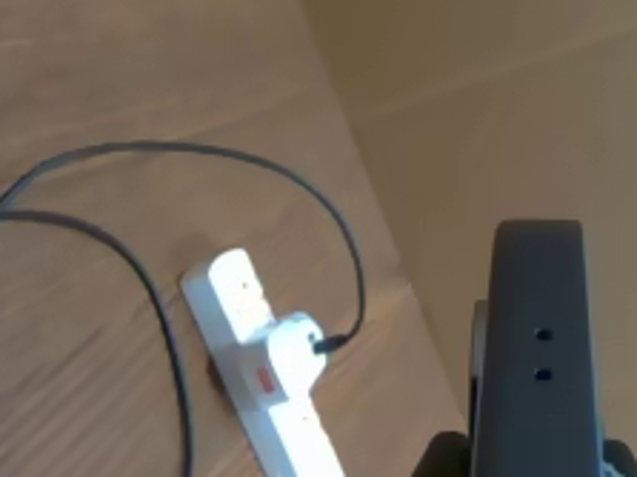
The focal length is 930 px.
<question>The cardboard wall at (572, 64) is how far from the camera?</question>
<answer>Approximately 920mm.</answer>
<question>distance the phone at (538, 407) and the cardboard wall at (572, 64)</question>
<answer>Approximately 890mm.</answer>
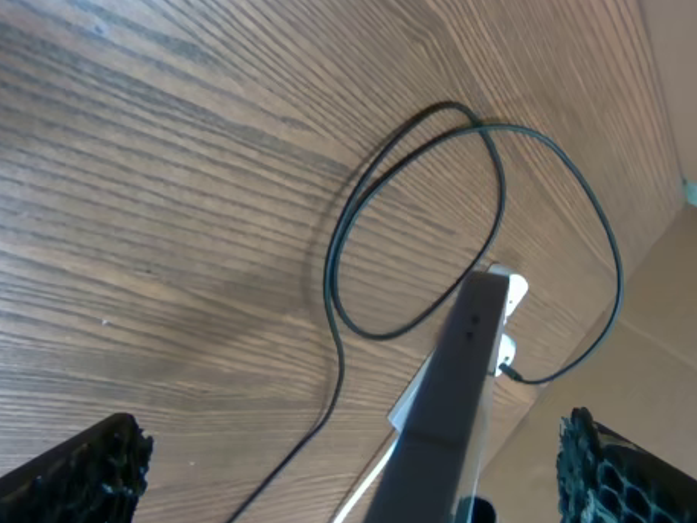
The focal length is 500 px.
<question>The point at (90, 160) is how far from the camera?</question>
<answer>Approximately 232mm.</answer>
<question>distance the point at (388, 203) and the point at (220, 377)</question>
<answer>Approximately 174mm.</answer>
